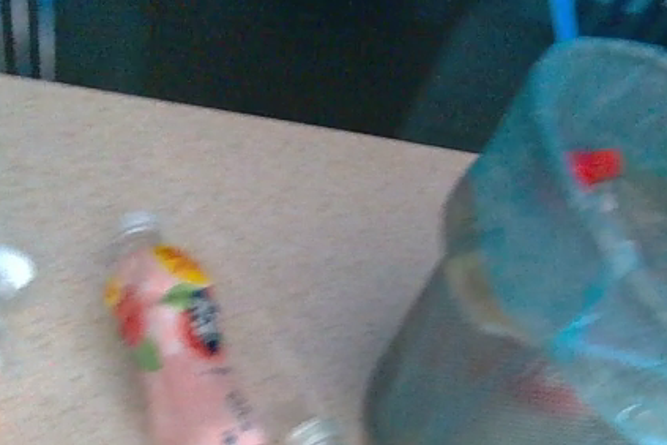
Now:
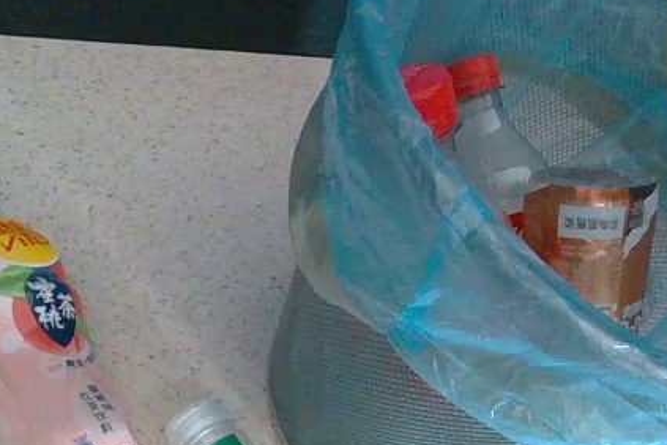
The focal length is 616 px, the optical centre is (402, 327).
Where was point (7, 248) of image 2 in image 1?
[174, 270]
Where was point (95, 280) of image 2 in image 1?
[226, 307]
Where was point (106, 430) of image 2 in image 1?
[245, 428]
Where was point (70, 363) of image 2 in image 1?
[216, 370]
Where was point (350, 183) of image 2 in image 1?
[519, 235]
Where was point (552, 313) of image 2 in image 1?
out of view
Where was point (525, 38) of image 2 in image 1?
[621, 144]
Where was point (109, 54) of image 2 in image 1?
[244, 124]
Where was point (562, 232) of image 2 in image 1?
hidden
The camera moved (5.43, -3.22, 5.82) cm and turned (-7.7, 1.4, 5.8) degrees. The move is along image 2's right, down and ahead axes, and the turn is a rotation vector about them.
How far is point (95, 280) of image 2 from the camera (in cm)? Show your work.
Same point in image 1: (226, 307)
Lens distortion: small
Corrected for the turn = (226, 307) rotated by (7.7, -1.4, -5.8) degrees = (202, 242)
Shift in x = 202 − 95 = 107 px
Pixels from centre = 202 − 402 = -200 px
Depth = (focal length × move right − pixels from centre × move ahead) / shift = (616 × 5.43 − (-200) × 5.82) / 107 = (3344.88 − (-1164)) / 107 = 4508.88 / 107 = 42.1 cm
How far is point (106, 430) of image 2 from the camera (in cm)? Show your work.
Same point in image 1: (245, 428)
Lens distortion: small
Corrected for the turn = (245, 428) rotated by (7.7, -1.4, -5.8) degrees = (238, 361)
Shift in x = 238 − 106 = 132 px
Pixels from centre = 238 − 402 = -164 px
Depth = (focal length × move right − pixels from centre × move ahead) / shift = (616 × 5.43 − (-164) × 5.82) / 132 = (3344.88 − (-954.48)) / 132 = 4299.36 / 132 = 32.6 cm
